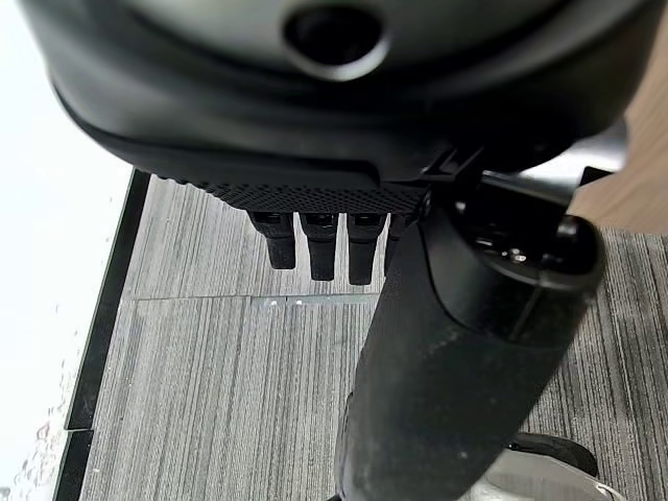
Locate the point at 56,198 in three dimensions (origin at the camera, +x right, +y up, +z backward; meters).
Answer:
(-0.585, 0.127, -0.637)

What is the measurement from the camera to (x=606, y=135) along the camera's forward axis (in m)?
0.07

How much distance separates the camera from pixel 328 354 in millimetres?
603

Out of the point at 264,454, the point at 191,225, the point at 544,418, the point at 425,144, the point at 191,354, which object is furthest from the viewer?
the point at 191,225

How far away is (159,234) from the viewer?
0.76 m

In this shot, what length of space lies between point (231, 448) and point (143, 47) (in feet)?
2.26

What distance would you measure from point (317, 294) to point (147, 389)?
39.8cm

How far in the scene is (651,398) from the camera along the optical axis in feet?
1.48

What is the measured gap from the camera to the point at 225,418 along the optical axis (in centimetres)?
60.6

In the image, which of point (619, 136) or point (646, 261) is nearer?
point (619, 136)

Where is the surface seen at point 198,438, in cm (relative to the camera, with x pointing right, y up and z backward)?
(-28.3, -33.5, -60.3)

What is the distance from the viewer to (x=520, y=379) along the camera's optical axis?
7.4 cm

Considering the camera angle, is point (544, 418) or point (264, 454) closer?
point (544, 418)

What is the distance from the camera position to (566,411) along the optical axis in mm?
476

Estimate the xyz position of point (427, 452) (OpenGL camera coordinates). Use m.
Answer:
(0.023, -0.056, -0.094)

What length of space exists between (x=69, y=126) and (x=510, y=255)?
90.5cm

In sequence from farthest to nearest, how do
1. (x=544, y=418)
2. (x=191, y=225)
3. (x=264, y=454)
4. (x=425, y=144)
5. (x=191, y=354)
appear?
1. (x=191, y=225)
2. (x=191, y=354)
3. (x=264, y=454)
4. (x=544, y=418)
5. (x=425, y=144)

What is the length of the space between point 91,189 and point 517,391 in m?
0.89

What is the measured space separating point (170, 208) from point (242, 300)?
0.32 meters

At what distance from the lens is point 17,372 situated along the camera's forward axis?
0.56 meters

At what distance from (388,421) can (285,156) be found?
83mm

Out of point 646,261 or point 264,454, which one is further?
point 264,454

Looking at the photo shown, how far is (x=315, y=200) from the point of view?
88 millimetres
